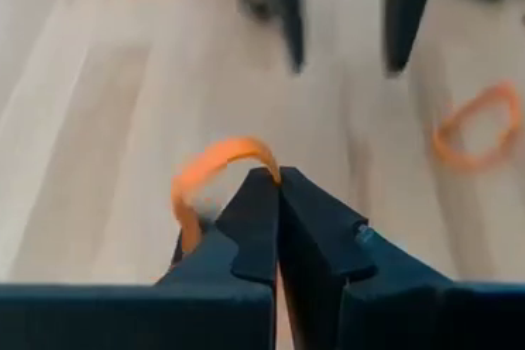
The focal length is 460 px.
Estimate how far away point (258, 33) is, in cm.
35.3
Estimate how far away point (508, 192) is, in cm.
25.7
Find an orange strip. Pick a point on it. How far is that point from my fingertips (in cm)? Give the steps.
Where the fingertips would meet: at (273, 197), depth ≈ 11.0 cm
Orange strip: at (501, 92), depth ≈ 30.1 cm
Ahead = object depth - fingertip depth = 30.1 - 11.0 = 19.1 cm
Right of the fingertips ≈ 16.9 cm
Down from the fingertips ≈ -3.5 cm
Straight-line distance = √(ahead² + right² + down²) = √(19.1² + 16.9² + (-3.5)²) = 25.7 cm
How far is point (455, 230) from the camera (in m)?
0.246
